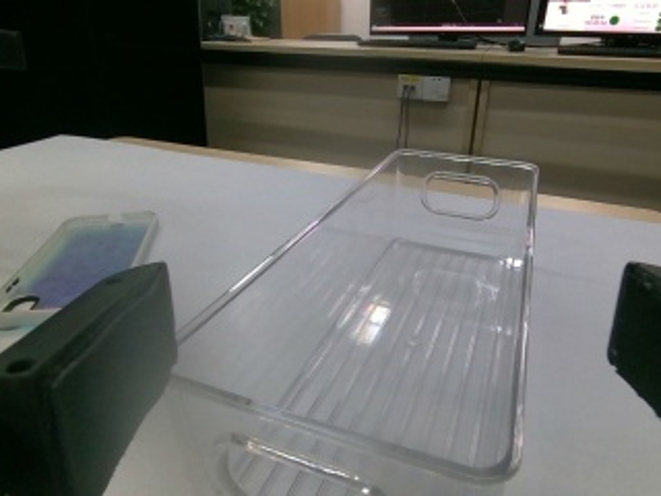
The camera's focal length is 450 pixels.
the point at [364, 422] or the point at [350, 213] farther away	The point at [350, 213]
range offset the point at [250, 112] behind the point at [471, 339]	146.8 cm
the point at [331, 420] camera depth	20.1 cm
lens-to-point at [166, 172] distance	51.5 cm
